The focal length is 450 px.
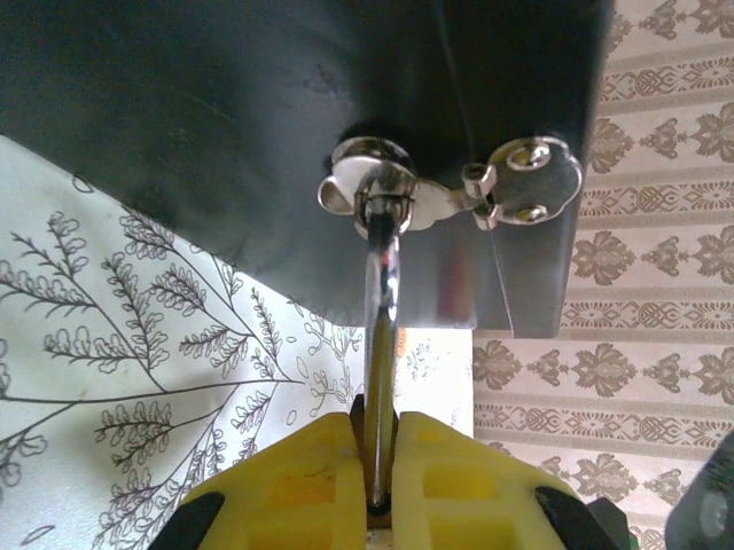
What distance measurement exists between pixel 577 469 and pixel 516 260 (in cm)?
59.3

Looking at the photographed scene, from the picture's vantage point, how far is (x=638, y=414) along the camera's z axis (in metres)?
0.549

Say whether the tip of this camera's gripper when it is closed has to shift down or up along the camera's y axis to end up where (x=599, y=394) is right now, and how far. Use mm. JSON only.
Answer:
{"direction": "down", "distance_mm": 117}

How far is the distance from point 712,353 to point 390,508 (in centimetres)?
60.2

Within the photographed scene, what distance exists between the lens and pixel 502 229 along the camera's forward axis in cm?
8.2

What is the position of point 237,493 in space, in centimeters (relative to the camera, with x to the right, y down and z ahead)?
(-1.9, 3.1, 6.4)

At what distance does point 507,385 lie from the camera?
23.66 inches

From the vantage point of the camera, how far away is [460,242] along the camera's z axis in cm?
9.0

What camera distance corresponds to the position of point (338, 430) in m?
0.083

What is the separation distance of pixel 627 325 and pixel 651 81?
298 millimetres

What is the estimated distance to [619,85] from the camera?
54.6cm

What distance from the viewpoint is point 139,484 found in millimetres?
93

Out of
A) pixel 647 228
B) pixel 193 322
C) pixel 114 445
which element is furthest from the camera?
pixel 647 228

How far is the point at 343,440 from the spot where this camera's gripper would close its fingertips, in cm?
1.7

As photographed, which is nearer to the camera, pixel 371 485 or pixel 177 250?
pixel 371 485

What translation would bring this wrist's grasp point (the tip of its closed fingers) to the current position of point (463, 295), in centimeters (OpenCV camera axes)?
(2.4, -2.9, 2.9)

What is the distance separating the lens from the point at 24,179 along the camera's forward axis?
7.3cm

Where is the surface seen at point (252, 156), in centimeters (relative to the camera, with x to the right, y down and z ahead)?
(-1.8, -1.9, 7.0)

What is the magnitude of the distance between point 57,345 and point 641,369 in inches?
24.33

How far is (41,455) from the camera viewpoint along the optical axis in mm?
75

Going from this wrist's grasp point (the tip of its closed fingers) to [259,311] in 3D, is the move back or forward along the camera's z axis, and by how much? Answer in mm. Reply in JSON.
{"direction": "forward", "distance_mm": 41}

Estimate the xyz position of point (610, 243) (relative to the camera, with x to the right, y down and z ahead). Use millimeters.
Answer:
(299, -40, 555)

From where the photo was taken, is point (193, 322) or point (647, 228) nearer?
point (193, 322)

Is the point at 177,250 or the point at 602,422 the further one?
the point at 602,422

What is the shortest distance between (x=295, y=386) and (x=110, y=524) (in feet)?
0.238

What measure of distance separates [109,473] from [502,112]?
9.5cm

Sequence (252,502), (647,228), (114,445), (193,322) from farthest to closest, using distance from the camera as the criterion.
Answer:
(647,228) > (193,322) > (114,445) > (252,502)
